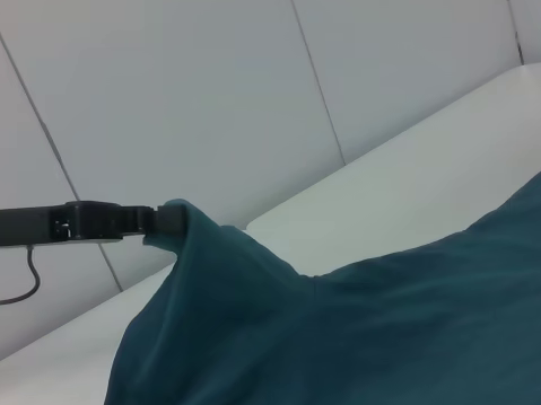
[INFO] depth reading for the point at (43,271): 82.8cm.
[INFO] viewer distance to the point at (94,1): 82.1cm.
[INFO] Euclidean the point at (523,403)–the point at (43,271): 59.6cm.
